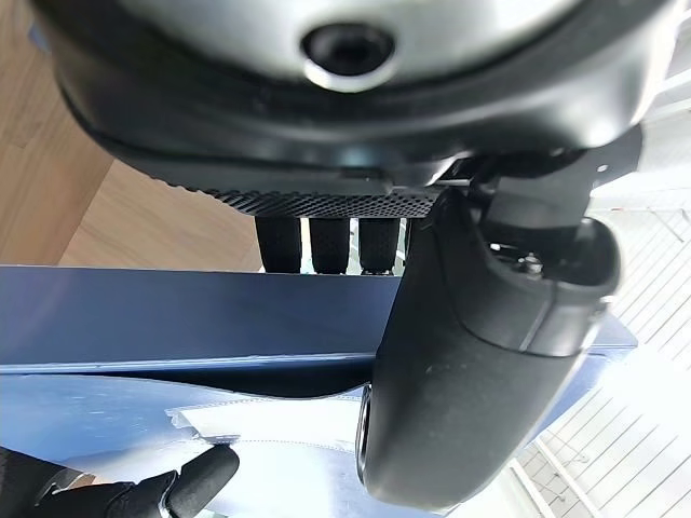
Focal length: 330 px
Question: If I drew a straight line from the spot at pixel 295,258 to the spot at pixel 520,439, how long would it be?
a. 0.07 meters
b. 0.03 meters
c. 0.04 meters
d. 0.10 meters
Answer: d. 0.10 meters

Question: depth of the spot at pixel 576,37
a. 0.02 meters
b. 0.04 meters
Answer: b. 0.04 meters

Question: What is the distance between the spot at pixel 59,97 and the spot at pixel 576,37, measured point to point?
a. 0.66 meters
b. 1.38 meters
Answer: a. 0.66 meters

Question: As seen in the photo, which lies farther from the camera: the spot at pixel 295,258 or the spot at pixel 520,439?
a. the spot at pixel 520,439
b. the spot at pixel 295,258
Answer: b. the spot at pixel 295,258

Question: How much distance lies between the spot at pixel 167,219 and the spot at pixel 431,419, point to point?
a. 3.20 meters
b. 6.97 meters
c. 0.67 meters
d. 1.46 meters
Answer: c. 0.67 meters

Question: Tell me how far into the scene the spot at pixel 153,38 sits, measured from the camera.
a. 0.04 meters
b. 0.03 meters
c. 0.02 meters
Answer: a. 0.04 meters

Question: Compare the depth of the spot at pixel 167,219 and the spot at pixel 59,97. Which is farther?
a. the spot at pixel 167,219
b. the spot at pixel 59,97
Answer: a. the spot at pixel 167,219

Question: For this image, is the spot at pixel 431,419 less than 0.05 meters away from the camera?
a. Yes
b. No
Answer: b. No

